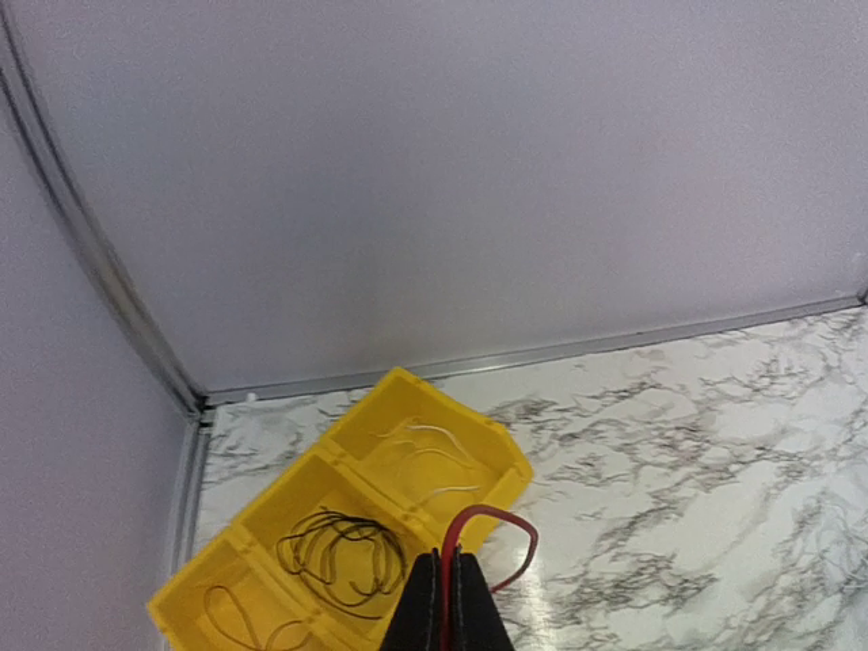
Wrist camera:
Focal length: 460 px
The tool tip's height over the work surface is 0.34m.
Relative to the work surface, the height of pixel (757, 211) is 0.18m.
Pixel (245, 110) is 0.35m above the work surface.
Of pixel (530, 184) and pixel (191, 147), pixel (530, 184) is lower.
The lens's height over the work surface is 0.45m.
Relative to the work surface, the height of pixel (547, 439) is 0.00m.
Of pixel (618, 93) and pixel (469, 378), pixel (469, 378) is lower.
